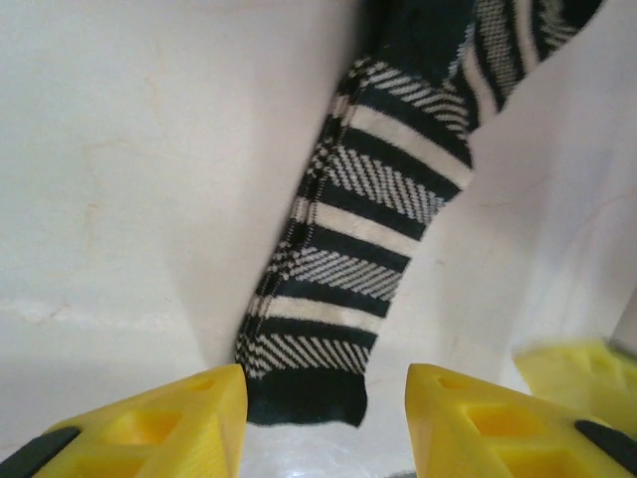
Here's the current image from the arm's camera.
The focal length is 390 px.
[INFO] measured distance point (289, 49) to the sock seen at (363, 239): 3.5 inches
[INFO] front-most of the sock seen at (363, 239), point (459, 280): The sock seen at (363, 239)
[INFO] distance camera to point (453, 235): 9.9 inches
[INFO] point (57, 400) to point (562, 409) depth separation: 2.8 inches
